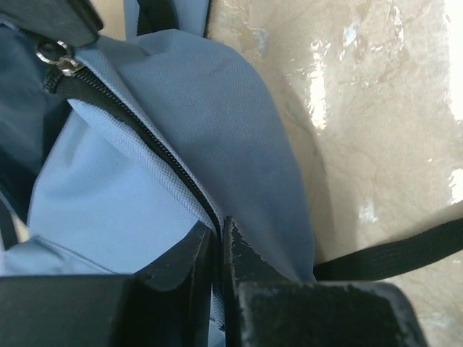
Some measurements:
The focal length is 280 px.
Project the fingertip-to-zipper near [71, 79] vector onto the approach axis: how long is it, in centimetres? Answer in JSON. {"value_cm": 3.8}
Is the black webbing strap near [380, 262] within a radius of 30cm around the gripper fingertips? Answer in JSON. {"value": true}
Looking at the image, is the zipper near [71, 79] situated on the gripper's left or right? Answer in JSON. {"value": "left"}
